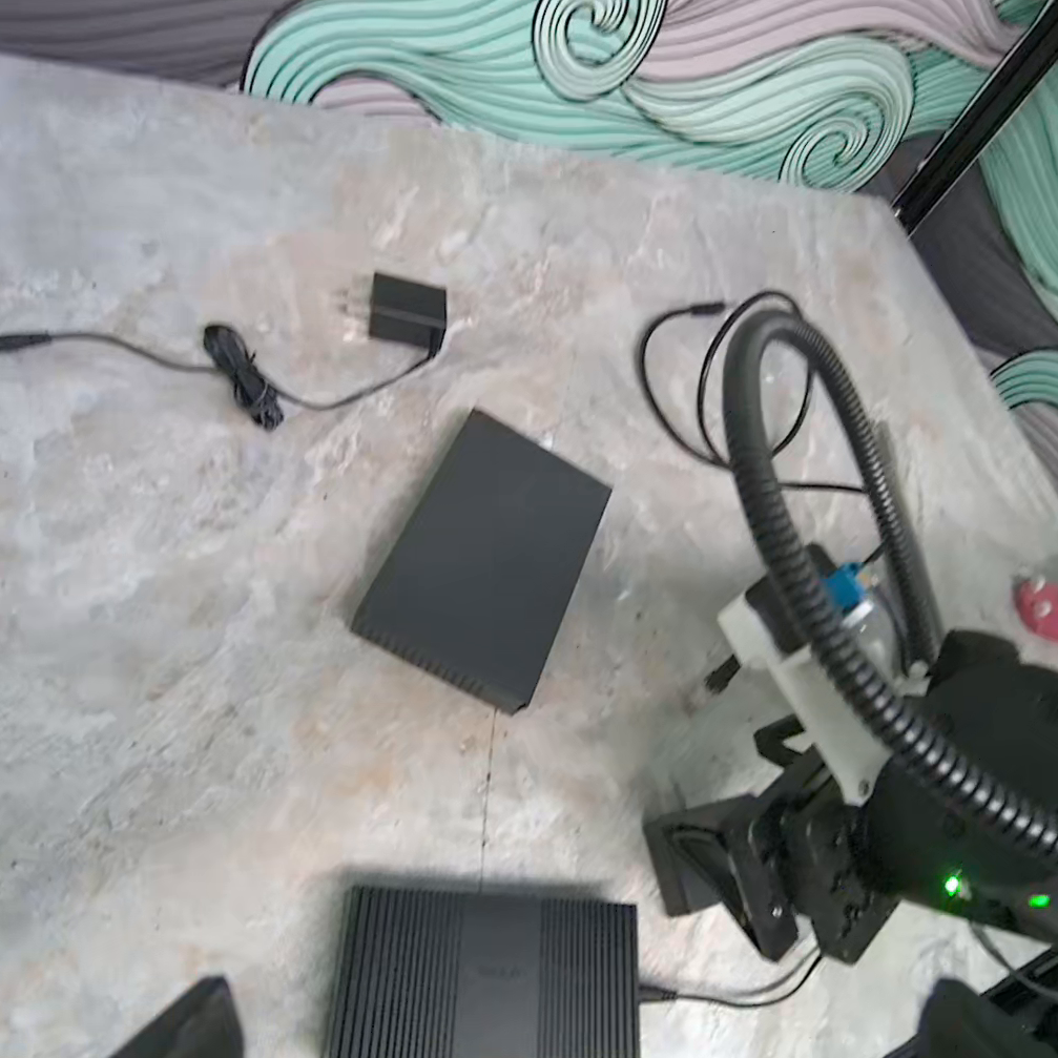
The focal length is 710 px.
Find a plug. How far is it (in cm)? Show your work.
Pixel: (407, 309)
Opposite edges: (369, 305), (446, 324)
Apparent size = sqrt((446 - 369)**2 + (324 - 305)**2) = 79 px
Physical size ~ 5.0 cm
Depth = focal length * physical size / apparent size = 710 * 5.0 / 79 = 44.9 cm
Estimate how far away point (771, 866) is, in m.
0.283
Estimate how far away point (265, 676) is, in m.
0.362
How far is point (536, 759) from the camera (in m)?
0.398
